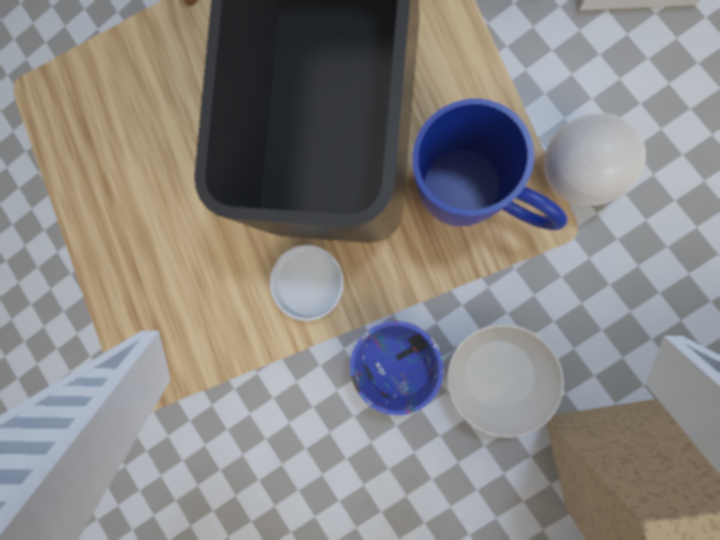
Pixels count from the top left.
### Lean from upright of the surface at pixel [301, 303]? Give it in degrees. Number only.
90

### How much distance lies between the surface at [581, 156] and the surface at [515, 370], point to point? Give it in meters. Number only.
0.17

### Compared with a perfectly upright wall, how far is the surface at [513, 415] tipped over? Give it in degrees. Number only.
36

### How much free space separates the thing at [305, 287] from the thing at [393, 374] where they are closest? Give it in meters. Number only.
0.04

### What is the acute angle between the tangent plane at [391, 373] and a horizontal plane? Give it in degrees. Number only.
0

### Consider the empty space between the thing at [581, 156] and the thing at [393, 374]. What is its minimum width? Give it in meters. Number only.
0.15

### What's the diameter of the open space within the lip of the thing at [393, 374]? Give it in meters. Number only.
0.07

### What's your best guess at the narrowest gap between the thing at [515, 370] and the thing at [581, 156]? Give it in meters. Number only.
0.10

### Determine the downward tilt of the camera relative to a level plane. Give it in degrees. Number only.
81

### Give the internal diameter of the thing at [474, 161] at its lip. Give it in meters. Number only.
0.07

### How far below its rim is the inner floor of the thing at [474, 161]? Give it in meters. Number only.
0.09

